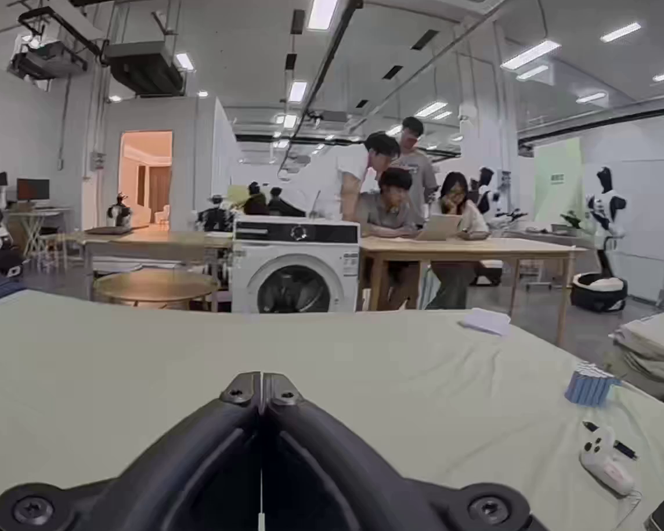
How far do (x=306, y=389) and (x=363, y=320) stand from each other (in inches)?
18.51

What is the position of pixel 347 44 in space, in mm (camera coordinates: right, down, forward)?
(645, -5424, 7054)

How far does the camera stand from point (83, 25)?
2.615 metres

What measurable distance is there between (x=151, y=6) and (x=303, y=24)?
3.352 m

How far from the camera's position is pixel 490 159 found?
6.037m

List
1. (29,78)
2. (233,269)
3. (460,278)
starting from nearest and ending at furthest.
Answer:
(233,269) → (460,278) → (29,78)

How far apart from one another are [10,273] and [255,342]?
3.541m

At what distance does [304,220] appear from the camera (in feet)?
4.851

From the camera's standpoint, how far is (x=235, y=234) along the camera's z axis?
1.408 m

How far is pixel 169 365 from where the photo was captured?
60.1 centimetres

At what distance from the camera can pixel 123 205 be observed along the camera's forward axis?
122.54 inches

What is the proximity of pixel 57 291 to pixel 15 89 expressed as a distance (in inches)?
150.31

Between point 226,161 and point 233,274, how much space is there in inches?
255.24

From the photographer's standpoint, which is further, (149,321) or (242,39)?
(242,39)

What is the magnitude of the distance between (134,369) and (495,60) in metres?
7.955

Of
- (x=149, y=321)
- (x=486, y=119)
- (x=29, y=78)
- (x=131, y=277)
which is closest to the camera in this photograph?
(x=149, y=321)

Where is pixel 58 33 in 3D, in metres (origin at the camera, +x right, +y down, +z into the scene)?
(-4.419, -3.911, 3.217)

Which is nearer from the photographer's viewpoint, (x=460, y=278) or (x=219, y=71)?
(x=460, y=278)

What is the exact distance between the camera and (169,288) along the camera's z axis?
166.2 cm

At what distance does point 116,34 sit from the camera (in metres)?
4.202

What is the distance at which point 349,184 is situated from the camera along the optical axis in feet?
6.658

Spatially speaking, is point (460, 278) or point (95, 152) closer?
point (460, 278)

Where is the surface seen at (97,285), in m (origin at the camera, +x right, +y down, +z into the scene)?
(-1.285, 0.141, 1.510)
